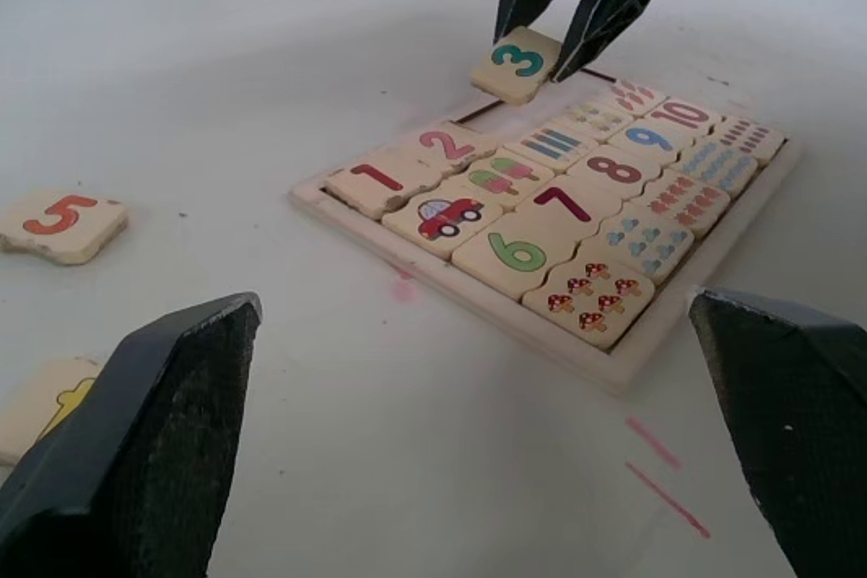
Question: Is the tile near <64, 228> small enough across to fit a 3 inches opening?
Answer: Yep

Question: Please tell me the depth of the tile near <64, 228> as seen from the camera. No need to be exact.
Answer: 19 centimetres

